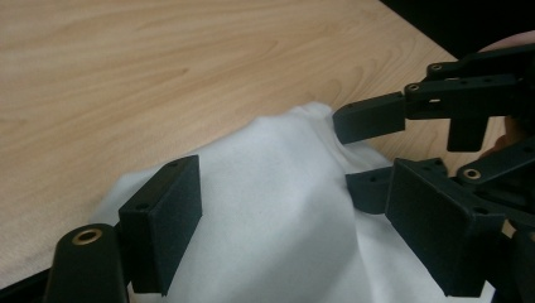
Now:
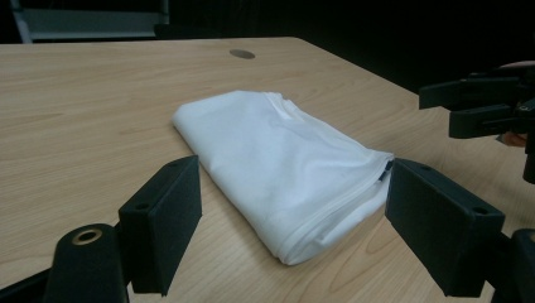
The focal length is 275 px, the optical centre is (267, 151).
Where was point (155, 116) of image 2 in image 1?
[53, 194]
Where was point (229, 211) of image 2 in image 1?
out of view
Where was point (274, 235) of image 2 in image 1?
out of view
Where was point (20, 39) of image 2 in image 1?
out of view
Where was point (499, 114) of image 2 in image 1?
moved
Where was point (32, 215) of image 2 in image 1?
out of view
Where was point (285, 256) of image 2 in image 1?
out of view
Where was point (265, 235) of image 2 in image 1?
out of view
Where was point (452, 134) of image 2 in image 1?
moved
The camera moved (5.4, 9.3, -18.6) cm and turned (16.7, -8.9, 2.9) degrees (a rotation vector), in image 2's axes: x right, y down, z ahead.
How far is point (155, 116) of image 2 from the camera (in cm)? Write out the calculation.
Match in image 1: (53, 194)
Lens distortion: small
Corrected for the turn = (53, 194) rotated by (-16.7, 8.9, -2.9) degrees = (103, 283)
Parallax in y = 283 - 116 = 167 px
Pixels from centre = 283 - 151 = 132 px
Depth = (focal length * move down - pixels from centre * move ahead) / parallax = (275 * 9.3 - 132 * (-18.6)) / 167 = (2557.5 - (-2455.2)) / 167 = 5012.7 / 167 = 30.0 cm
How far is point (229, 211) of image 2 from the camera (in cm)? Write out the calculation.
Match in image 1: out of view, so can't triangulate
Estimated depth: about 21.7 cm
